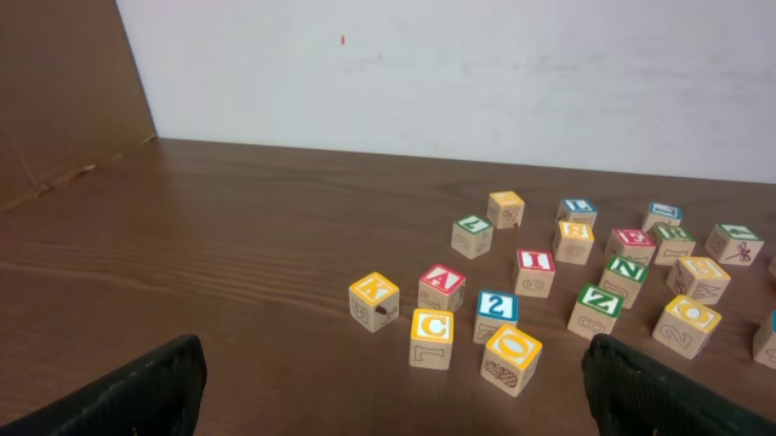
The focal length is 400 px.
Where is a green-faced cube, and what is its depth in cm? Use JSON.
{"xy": [734, 242], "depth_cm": 38.0}
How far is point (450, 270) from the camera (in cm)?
33.4
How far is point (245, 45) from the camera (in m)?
0.588
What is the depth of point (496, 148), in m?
0.597
